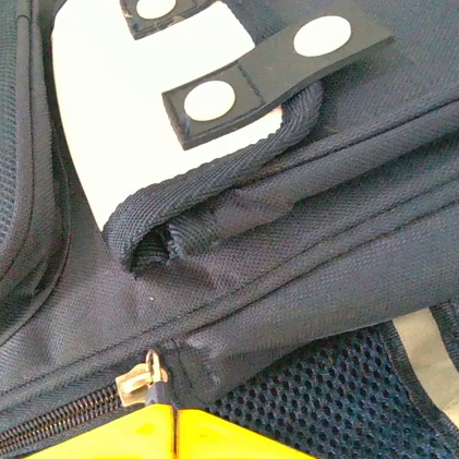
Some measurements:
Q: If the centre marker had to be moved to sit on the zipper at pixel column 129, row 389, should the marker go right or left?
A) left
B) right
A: A)
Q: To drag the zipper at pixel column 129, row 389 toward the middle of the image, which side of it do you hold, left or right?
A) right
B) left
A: A)
